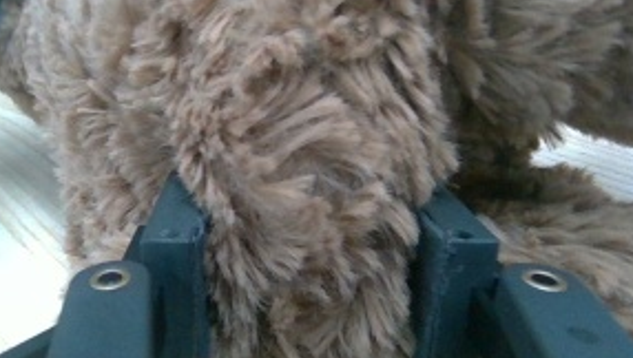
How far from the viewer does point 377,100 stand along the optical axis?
8.0 cm

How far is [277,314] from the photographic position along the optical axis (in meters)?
0.079

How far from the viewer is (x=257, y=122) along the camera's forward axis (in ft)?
0.251

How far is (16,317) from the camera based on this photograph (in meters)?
0.166

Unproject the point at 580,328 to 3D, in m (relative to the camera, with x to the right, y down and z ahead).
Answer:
(0.033, 0.019, 0.066)

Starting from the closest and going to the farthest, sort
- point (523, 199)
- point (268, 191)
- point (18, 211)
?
point (268, 191) → point (523, 199) → point (18, 211)

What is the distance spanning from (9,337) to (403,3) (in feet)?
0.559

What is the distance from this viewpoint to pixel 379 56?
3.15 inches

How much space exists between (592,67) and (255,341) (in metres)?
0.074

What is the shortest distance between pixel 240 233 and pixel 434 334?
0.116 feet

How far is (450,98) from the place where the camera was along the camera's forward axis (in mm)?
92

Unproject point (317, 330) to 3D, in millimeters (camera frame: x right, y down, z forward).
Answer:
(0, 25, 81)

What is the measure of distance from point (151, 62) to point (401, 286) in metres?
0.057

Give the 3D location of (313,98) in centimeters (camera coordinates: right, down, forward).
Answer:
(-0.1, -1.3, 7.8)

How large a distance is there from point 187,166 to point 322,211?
0.023 m

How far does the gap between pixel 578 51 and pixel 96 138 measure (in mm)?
90

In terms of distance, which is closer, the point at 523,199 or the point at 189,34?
the point at 189,34

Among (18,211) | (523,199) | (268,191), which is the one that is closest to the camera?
(268,191)

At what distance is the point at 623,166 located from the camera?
6.67 inches

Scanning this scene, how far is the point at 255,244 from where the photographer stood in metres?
0.078

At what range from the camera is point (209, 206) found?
7.7 centimetres

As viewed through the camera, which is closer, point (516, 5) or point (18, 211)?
point (516, 5)

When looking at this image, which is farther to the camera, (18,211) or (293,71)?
(18,211)
